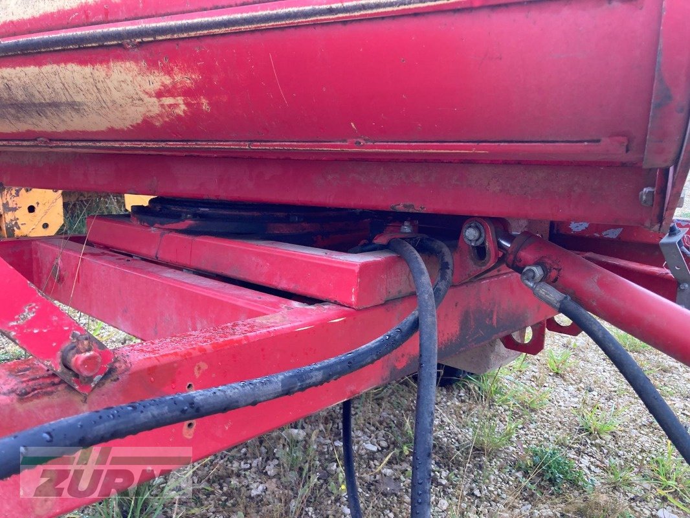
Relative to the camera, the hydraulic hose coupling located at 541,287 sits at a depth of 123 cm.
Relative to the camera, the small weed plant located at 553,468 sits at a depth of 177 cm.
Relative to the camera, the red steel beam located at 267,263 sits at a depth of 134 cm.
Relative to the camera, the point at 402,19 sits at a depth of 104 cm.
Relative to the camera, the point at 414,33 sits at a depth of 104 cm.
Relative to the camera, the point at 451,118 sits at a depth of 109 cm.
